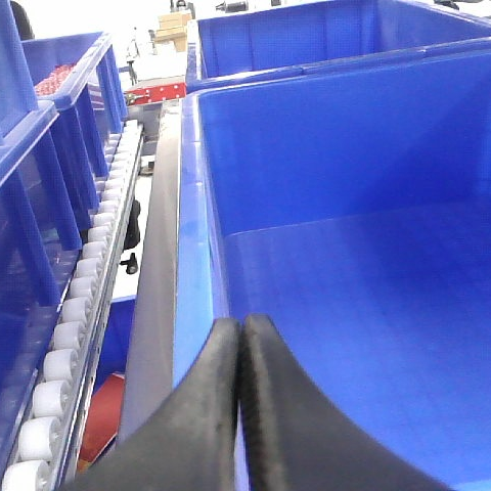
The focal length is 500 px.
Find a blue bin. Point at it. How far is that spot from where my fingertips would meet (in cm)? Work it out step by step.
Where the fingertips would meet: pixel (239, 348), depth ~ 12.0 cm
Blue bin: pixel (284, 41), depth ~ 92.9 cm
Forward = object depth - fingertip depth = 92.9 - 12.0 = 80.9 cm
Right of the fingertips ~ 8.4 cm
Down from the fingertips ~ -36.2 cm
Distance = sqrt(forward**2 + right**2 + down**2) = sqrt(80.9**2 + 8.4**2 + (-36.2)**2) = 89.0 cm
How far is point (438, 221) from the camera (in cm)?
53.5
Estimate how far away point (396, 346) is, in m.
0.386
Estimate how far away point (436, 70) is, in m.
0.485
